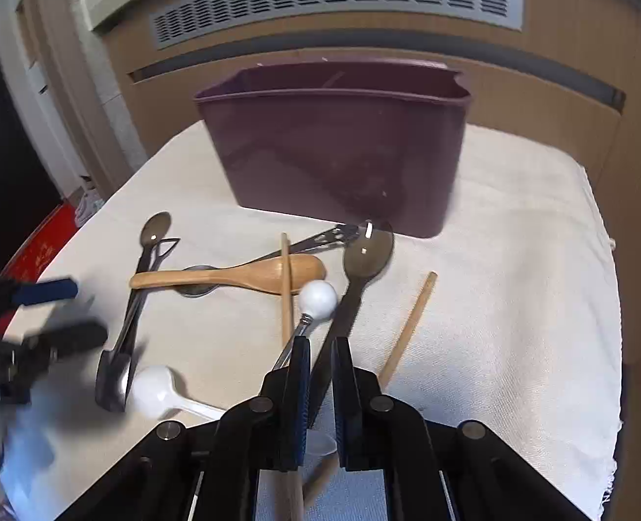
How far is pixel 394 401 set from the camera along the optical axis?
7.7cm

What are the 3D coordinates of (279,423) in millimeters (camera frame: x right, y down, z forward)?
(-11, 44, 73)

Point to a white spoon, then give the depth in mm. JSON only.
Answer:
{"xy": [155, 390], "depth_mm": 140}

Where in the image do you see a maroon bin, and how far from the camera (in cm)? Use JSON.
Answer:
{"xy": [337, 145], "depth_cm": 17.2}

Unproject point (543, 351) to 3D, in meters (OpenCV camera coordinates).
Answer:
(0.125, 0.050, 0.130)

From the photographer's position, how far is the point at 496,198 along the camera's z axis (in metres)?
0.221

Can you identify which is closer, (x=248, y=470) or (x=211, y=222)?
(x=248, y=470)

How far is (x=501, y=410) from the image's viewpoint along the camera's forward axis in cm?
11.8

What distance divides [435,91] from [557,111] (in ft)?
0.707

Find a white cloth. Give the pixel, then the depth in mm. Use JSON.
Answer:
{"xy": [508, 287], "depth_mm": 165}

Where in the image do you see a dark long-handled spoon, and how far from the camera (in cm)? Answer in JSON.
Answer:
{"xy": [364, 267], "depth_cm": 18.6}

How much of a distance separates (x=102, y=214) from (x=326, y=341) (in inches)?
12.49

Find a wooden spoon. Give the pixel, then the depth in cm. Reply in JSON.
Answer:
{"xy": [244, 273], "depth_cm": 19.3}

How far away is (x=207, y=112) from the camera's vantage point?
184mm

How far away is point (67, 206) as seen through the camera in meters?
1.384

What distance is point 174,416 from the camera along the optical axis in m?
0.140

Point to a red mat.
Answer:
(38, 248)

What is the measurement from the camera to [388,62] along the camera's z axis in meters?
0.182

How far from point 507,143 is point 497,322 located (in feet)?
0.788

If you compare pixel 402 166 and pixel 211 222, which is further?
pixel 211 222

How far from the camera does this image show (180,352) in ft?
0.546

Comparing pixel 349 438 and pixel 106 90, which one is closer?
pixel 349 438

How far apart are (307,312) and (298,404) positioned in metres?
0.085
